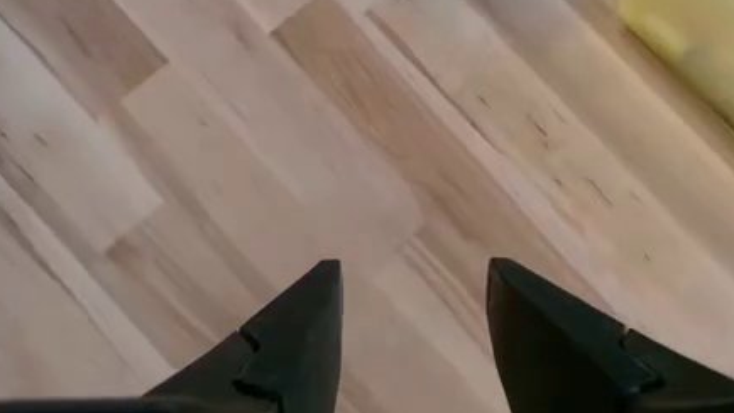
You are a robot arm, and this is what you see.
Operator: Where's the yellow bin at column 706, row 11 relative to the claw, left or right?
Robot: right
Operator: Can you tell how far the yellow bin is from the camera in centimeters?
Robot: 26.2
